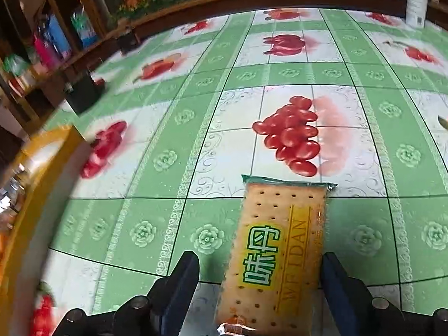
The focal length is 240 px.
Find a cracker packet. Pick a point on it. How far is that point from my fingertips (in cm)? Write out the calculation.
Where the fingertips would meet: pixel (259, 258), depth ≈ 12.9 cm
Cracker packet: pixel (275, 263), depth ≈ 11.4 cm
Forward = object depth - fingertip depth = 11.4 - 12.9 = -1.5 cm
Right of the fingertips ≈ 0.8 cm
Down from the fingertips ≈ -0.2 cm
Straight-line distance = sqrt(forward^2 + right^2 + down^2) = sqrt((-1.5)^2 + 0.8^2 + (-0.2)^2) = 1.7 cm
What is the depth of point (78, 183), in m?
0.205
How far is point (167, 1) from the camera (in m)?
0.858
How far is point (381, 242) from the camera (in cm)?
12.8
